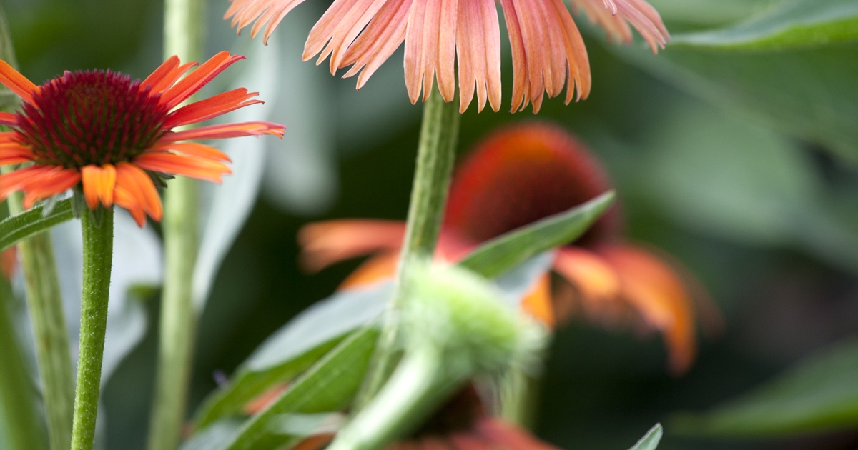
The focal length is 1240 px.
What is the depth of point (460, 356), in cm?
17.9
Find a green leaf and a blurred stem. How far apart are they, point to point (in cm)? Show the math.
Green leaf: at (535, 237), depth ≈ 23.5 cm
Blurred stem: at (417, 223), depth ≈ 21.1 cm
Offset across the image ≈ 2.2 cm
Depth offset = 23.5 − 21.1 = 2.4 cm
Straight-line distance = √(offset across the image² + depth offset²) = √(2.2² + 2.4²) = 3.3 cm
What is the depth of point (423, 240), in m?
0.21
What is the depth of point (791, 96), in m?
0.32
